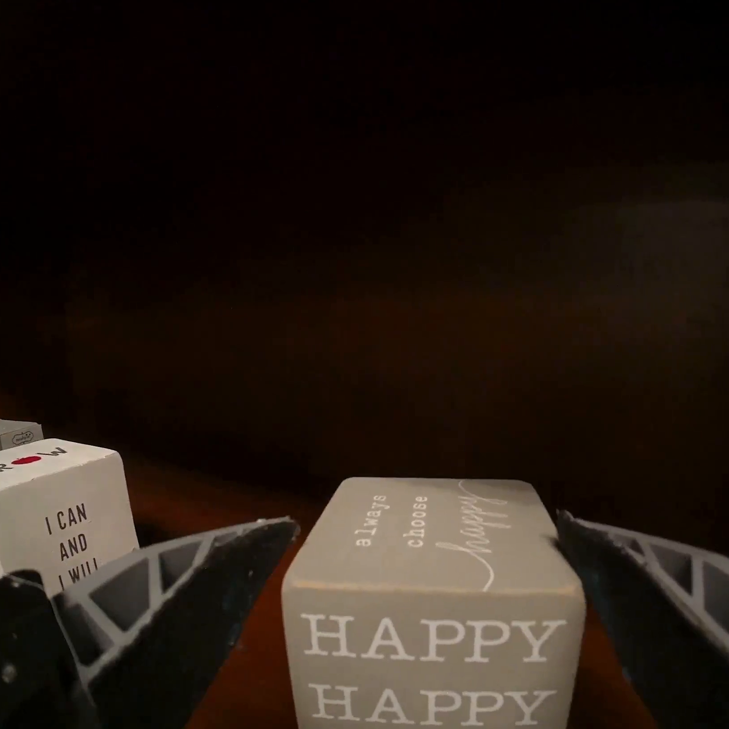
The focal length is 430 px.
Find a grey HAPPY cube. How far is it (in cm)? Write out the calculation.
Location: (430, 666)
Endpoints: (284, 632), (581, 637)
Apparent size = √((581 − 284)² + (637 − 632)²) = 297 px
Physical size ≈ 7.0 cm
Depth = focal length × physical size / apparent size = 430 × 7.0 / 297 = 10.1 cm
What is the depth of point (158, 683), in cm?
6.2
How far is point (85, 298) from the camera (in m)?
0.55
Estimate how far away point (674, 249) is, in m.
0.24
